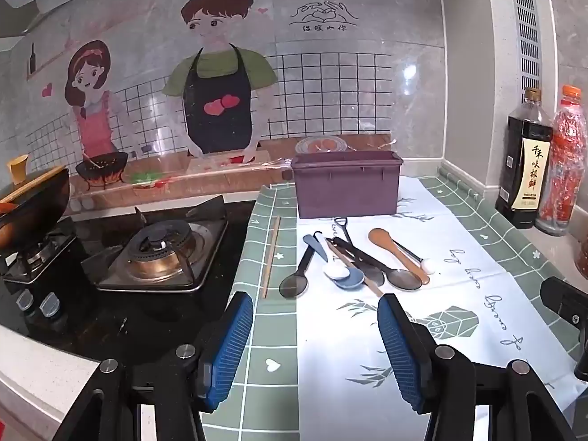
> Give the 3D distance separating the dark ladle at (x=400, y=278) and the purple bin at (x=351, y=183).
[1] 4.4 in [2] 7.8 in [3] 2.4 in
2
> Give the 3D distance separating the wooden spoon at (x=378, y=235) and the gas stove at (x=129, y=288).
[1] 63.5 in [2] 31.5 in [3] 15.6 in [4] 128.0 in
3
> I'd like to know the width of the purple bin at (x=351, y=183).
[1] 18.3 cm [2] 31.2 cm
1
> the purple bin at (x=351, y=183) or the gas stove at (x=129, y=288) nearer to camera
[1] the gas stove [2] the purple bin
1
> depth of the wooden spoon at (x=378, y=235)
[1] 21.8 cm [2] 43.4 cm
2
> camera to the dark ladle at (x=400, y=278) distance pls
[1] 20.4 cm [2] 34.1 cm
2
